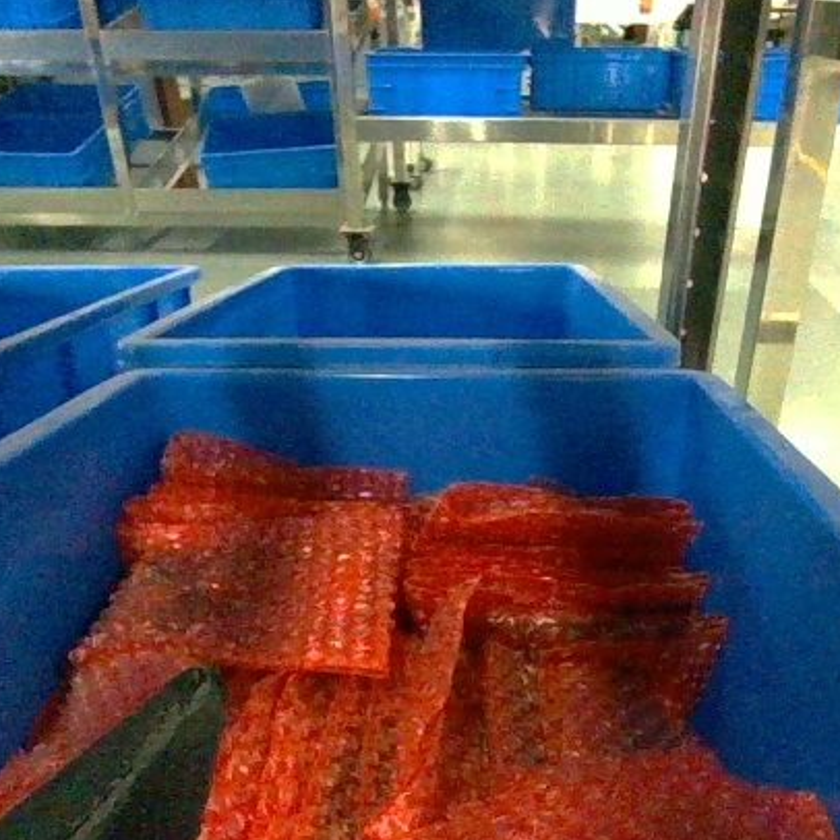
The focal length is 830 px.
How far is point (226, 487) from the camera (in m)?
0.453
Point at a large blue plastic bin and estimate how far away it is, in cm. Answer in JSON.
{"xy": [512, 292], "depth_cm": 93.1}
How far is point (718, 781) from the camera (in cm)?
26.4
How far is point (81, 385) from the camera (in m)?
0.668
